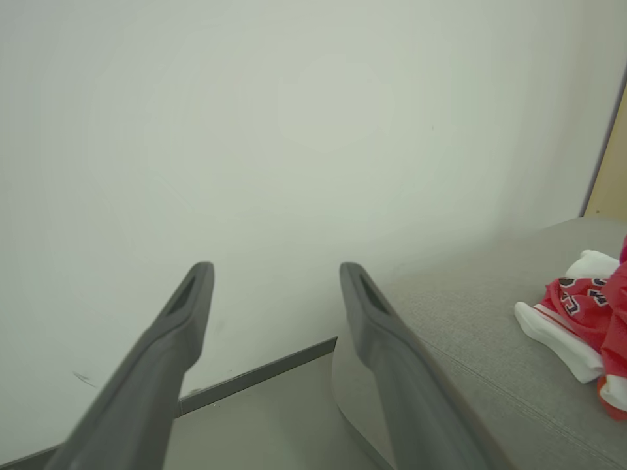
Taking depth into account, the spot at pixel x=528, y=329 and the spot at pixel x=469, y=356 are 87 millimeters apart.
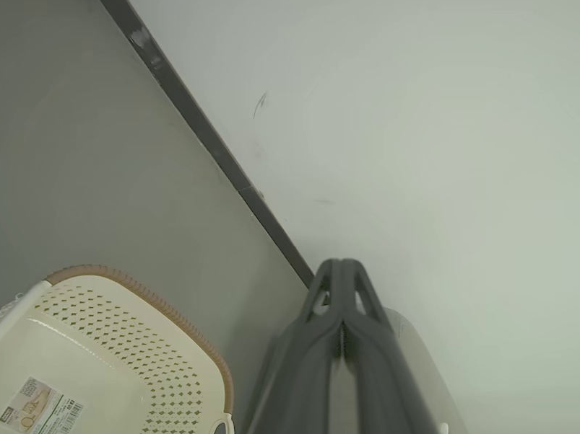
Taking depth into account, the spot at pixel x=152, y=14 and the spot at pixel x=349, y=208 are 561 millimeters apart.
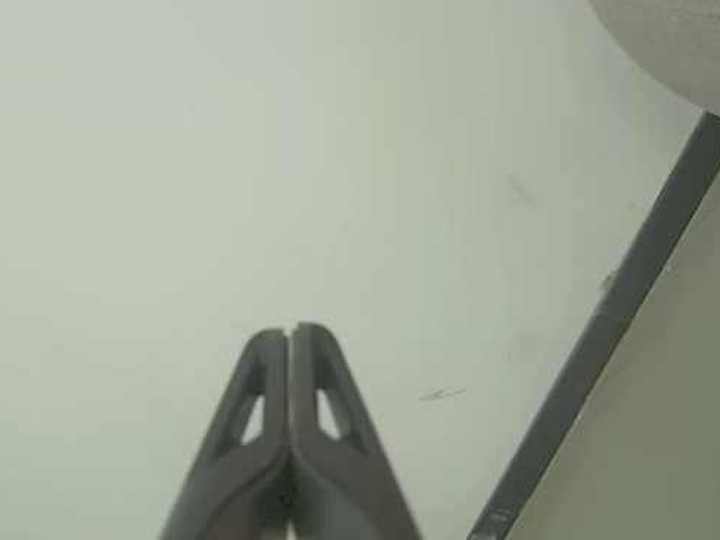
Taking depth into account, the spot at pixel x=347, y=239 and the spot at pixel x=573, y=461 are 423 millimeters apart.
